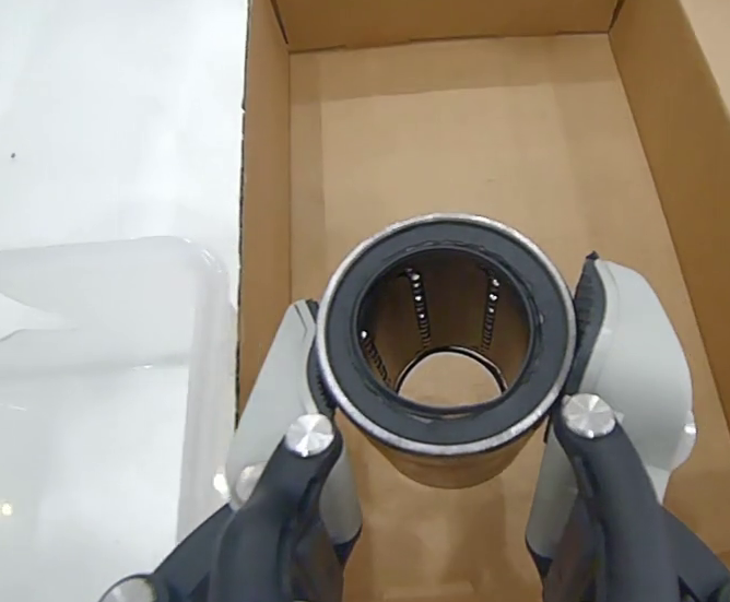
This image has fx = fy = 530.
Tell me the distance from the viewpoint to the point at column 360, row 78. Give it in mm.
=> 317
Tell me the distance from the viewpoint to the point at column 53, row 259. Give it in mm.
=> 183
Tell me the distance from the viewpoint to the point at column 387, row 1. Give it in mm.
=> 297
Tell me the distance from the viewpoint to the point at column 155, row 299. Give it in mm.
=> 208
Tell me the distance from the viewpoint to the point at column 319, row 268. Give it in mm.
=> 275
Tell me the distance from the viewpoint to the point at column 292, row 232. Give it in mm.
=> 284
